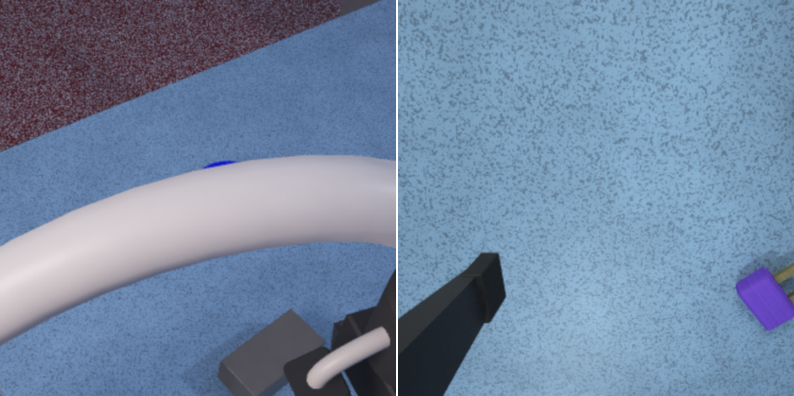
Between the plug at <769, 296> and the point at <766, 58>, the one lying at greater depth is the plug at <769, 296>.
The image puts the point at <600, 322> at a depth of 11.5 inches.
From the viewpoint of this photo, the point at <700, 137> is 9.0 inches away.
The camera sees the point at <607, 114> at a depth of 9.1 inches.
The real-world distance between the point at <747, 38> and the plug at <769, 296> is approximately 6.9 inches.
